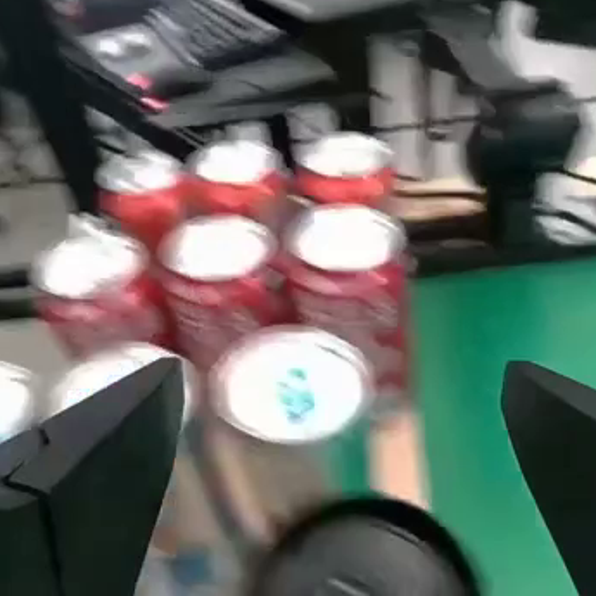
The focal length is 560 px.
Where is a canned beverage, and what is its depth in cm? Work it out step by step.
Pixel: (346, 261)
Opposite edges: (292, 303), (408, 303)
Span in pixels = 408 - 292 = 116 px
Real span: about 5.9 cm
Distance = focal length * real span / span in pixels = 560 * 5.9 / 116 = 28.5 cm
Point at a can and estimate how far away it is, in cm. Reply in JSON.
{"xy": [289, 380], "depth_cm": 19.9}
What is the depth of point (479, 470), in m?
0.355
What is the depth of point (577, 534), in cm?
8.3
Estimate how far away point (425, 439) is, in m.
0.379
